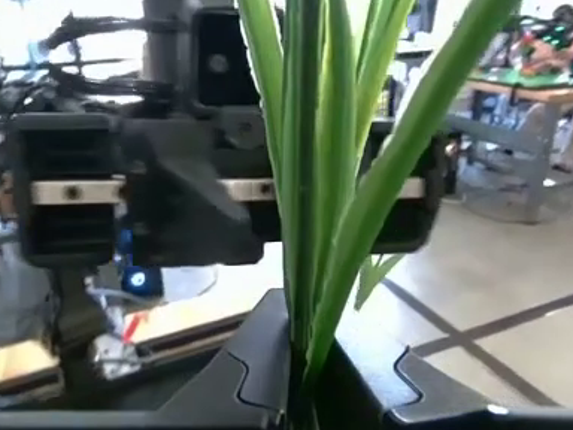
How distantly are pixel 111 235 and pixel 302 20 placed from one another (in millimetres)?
156

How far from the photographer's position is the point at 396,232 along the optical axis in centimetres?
24.3

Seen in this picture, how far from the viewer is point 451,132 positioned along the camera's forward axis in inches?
137.23

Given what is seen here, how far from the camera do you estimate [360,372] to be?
0.069 metres

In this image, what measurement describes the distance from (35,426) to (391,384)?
1.80 inches

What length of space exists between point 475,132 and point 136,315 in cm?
303.4

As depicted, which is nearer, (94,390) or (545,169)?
(94,390)

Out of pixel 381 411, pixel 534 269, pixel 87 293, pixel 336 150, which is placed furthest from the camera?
pixel 534 269

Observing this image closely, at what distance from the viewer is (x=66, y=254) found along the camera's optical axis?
202 mm

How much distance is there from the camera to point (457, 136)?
11.384ft

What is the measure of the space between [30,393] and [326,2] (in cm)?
76.3

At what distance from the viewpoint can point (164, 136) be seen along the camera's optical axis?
0.613ft

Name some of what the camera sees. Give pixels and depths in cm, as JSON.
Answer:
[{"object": "stems", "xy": [309, 163], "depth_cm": 8.5}]

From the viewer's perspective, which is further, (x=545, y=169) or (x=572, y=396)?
(x=545, y=169)

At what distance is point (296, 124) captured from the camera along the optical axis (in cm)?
8.4

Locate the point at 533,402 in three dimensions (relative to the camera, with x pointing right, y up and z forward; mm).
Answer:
(898, -684, 1781)

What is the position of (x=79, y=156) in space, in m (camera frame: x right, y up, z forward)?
(-0.086, 0.025, 0.198)

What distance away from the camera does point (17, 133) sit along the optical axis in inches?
7.36
